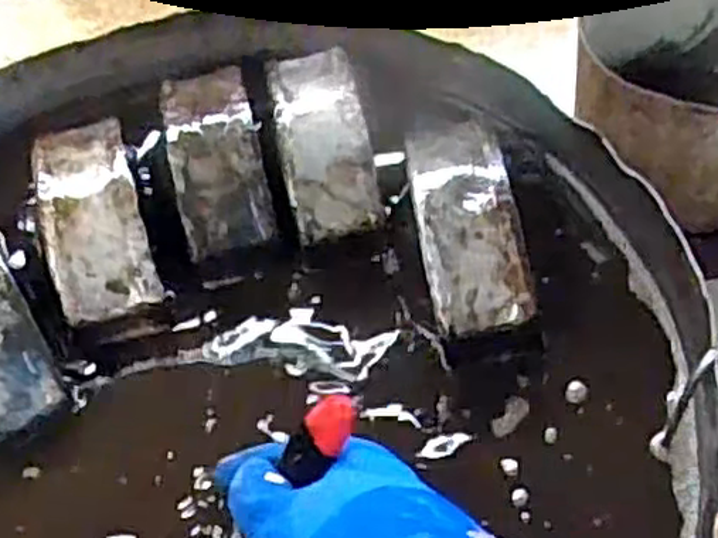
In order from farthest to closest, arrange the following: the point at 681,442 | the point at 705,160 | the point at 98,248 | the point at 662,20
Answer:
1. the point at 662,20
2. the point at 705,160
3. the point at 98,248
4. the point at 681,442

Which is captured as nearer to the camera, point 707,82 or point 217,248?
point 217,248

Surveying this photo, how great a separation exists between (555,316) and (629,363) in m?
0.055

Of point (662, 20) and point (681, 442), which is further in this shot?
point (662, 20)

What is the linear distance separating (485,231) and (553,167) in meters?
0.108

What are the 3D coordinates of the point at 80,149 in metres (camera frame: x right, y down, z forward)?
(-0.188, -0.081, 0.632)

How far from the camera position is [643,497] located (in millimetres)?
515

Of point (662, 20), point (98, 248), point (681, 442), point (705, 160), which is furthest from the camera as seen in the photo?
point (662, 20)

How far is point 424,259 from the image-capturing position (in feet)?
1.830

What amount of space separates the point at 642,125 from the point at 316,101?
1.459 feet

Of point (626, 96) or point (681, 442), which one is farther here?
point (626, 96)

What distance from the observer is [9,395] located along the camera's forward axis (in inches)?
21.41

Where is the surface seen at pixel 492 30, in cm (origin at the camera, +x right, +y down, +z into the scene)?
(18.0, -32.2, 126.3)

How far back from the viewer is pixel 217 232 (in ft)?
1.968

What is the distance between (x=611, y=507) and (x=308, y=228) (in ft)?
0.814

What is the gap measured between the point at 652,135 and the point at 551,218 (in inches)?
14.57

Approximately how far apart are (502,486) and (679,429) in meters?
0.104

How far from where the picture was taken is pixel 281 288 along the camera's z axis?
0.623 metres

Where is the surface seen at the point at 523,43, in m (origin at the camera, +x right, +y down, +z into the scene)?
(0.219, -0.302, 1.250)

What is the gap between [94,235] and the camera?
58.9 cm

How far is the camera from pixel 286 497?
1.447 ft

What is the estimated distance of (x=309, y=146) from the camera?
24.19 inches

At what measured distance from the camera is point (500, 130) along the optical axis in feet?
2.132
